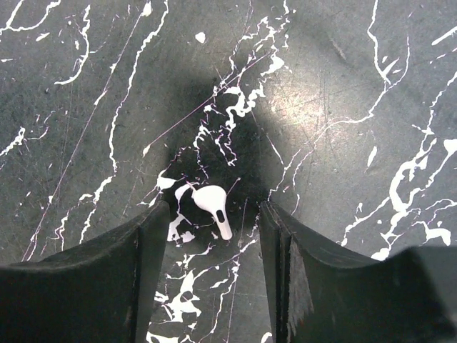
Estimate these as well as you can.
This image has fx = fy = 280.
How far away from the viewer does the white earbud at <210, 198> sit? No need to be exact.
The camera is 15 centimetres from the white earbud at <210, 198>.
